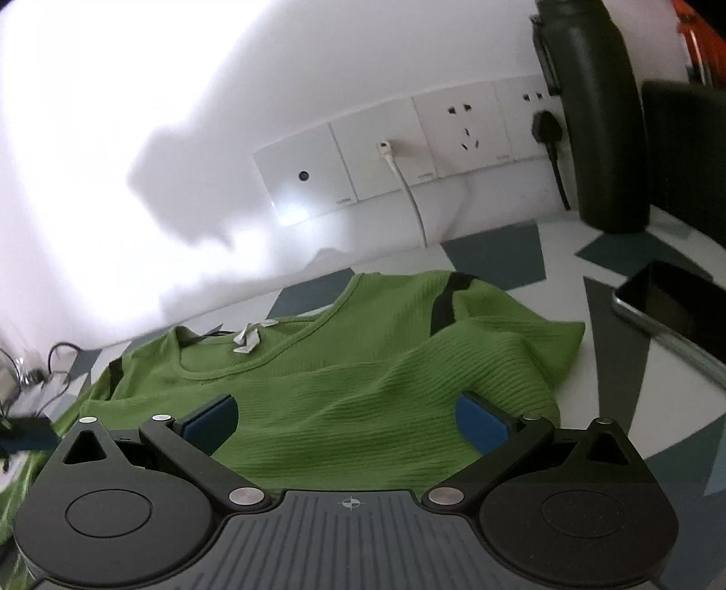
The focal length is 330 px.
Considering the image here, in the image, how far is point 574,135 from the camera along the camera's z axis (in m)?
0.226

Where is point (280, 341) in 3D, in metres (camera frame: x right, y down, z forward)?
(-0.054, 0.021, 0.269)

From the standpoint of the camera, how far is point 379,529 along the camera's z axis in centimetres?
4.8

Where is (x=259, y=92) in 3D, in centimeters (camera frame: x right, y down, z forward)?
(-8.9, -22.6, 28.0)

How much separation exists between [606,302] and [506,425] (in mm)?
155

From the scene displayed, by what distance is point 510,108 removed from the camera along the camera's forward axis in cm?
26.4

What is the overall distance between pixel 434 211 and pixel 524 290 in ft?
0.491

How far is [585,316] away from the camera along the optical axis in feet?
0.577

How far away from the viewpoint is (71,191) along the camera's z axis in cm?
33.5

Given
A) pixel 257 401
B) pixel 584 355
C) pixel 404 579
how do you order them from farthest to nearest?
pixel 257 401 → pixel 584 355 → pixel 404 579

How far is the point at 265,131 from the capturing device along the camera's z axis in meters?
0.302

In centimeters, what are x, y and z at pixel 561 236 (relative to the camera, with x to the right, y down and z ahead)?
(20.0, -7.4, 26.3)

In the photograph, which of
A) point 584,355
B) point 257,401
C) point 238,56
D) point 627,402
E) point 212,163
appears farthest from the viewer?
point 212,163

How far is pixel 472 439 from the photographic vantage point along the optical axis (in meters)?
0.114

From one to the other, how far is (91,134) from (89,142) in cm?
1.1

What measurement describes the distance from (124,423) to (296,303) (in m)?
0.201

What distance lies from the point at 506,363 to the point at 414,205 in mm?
215

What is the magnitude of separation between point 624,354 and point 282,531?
189 millimetres

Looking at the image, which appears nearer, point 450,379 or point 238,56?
point 450,379

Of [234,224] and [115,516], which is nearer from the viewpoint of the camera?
[115,516]

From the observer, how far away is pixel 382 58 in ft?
0.837

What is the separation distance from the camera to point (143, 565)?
0.033 m

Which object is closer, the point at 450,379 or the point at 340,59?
the point at 450,379
